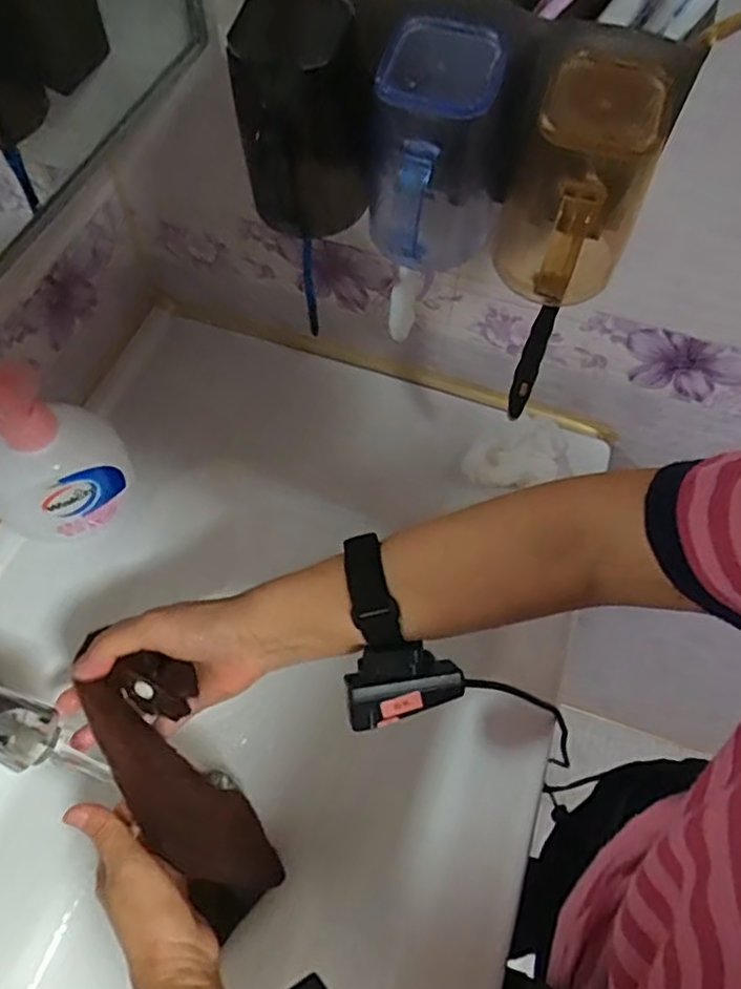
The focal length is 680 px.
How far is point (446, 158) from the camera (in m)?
0.337
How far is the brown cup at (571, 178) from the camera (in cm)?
35.3
